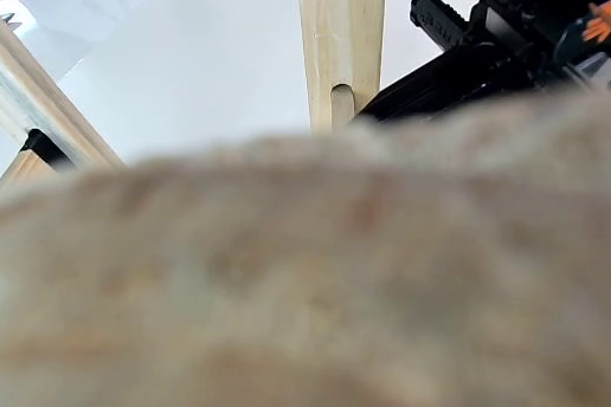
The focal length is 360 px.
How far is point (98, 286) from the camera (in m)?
0.08
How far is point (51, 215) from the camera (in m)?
0.10
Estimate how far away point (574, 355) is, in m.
0.07
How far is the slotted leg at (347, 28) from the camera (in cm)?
13.8
